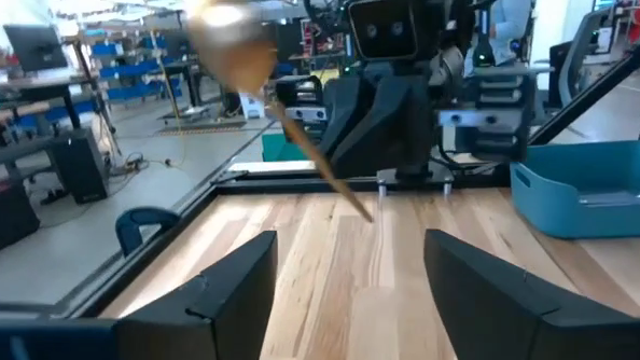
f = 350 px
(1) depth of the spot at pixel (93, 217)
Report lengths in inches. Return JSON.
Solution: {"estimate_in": 110.1}
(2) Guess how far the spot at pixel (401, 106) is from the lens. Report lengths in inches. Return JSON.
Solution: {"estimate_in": 8.1}
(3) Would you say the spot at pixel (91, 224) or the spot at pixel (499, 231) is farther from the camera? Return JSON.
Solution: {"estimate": "spot at pixel (91, 224)"}
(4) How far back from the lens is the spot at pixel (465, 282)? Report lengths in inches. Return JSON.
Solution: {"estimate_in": 3.2}
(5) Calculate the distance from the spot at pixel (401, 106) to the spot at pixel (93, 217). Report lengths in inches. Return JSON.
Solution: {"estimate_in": 126.6}
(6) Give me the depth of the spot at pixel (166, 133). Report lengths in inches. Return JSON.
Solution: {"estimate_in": 202.5}
